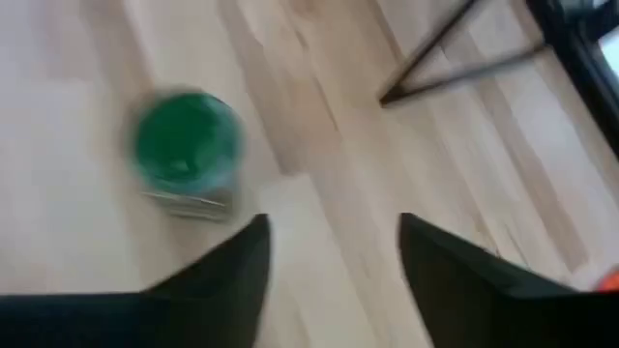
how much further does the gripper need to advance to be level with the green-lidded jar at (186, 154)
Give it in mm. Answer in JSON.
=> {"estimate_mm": 22}
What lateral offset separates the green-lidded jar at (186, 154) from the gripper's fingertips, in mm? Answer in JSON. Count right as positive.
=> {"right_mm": -58}
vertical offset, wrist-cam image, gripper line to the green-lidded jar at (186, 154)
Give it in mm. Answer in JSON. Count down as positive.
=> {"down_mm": -20}
